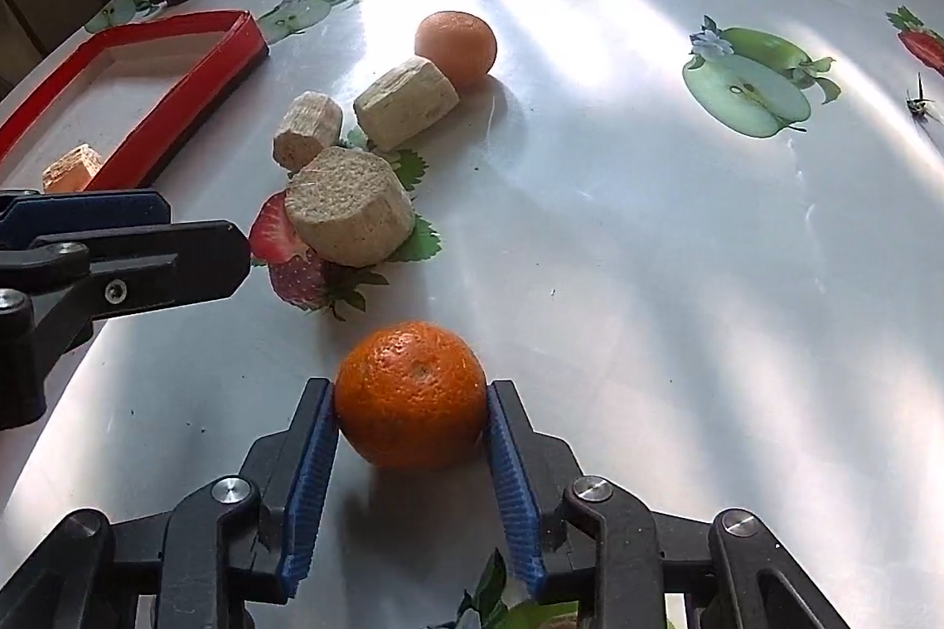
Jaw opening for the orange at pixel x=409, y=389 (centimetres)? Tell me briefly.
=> The physical width of the orange at pixel x=409, y=389 comes out to 3.5 cm.
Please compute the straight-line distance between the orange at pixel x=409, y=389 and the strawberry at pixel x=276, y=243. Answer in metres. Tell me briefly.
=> distance from the orange at pixel x=409, y=389 to the strawberry at pixel x=276, y=243 is roughly 0.096 m
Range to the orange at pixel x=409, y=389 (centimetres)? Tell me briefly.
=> Along the camera's viewing axis, the orange at pixel x=409, y=389 is 10.8 cm out.
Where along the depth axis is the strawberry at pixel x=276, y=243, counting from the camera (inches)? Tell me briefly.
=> The range from the camera to the strawberry at pixel x=276, y=243 is 7.2 in.
